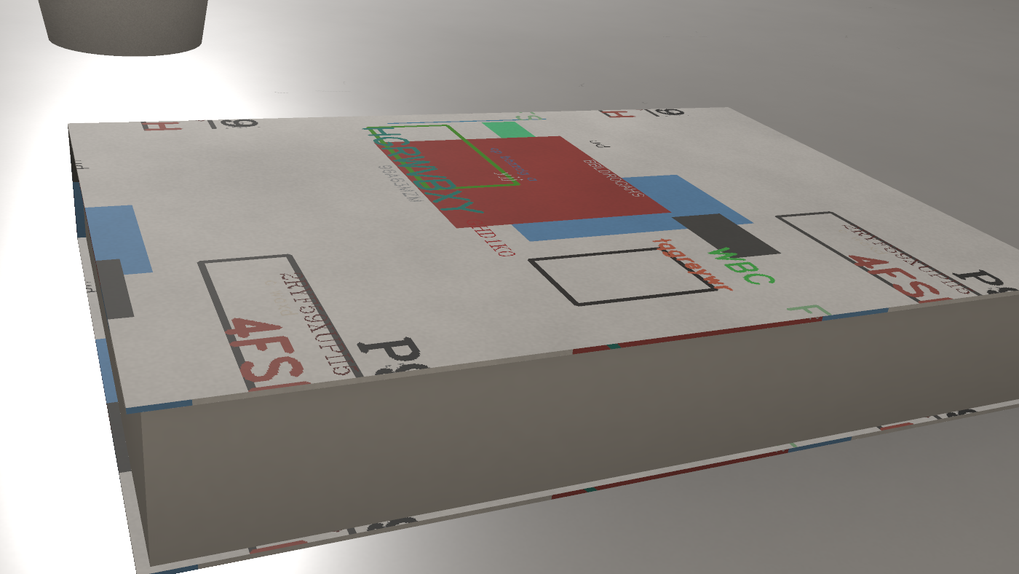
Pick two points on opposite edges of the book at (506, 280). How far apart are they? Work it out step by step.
Real span: about 19.4 cm
Edge pixels: (98, 352), (928, 206)
Span in pixels = sqrt((928 - 98)^2 + (352 - 206)^2) = 843 px
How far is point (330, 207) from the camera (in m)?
0.213
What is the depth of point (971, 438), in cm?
21.5
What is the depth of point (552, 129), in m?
0.282
